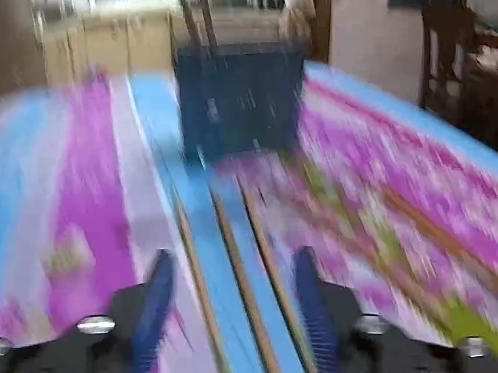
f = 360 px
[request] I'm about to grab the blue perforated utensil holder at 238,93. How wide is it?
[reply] 0.133 m
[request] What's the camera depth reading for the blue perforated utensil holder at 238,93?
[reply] 0.362 m
